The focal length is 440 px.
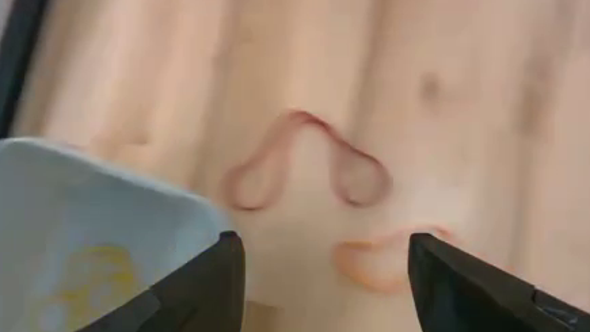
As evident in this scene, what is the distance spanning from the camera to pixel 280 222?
0.287m

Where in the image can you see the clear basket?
[54, 252]

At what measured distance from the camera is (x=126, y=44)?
1.021 feet

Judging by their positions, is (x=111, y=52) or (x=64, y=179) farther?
(x=111, y=52)

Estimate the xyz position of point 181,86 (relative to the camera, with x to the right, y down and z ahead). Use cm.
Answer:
(-7.9, -5.5, 30.5)

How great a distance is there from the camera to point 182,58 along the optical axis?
1.009 feet

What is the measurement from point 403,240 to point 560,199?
0.104 m

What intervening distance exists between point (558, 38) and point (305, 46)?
0.170 meters

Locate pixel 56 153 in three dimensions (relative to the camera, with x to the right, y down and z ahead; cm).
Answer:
(-12.1, -0.6, 21.9)

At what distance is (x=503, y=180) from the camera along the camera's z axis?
0.936 ft

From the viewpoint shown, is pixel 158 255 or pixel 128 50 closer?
pixel 158 255

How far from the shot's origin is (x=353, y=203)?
0.942 ft

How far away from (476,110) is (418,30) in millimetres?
67

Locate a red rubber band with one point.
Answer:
(307, 119)

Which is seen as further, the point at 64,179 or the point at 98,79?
the point at 98,79

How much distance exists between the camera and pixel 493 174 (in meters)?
0.286

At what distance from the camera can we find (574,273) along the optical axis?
275 millimetres

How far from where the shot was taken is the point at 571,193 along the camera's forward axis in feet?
0.926

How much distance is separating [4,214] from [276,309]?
0.167m
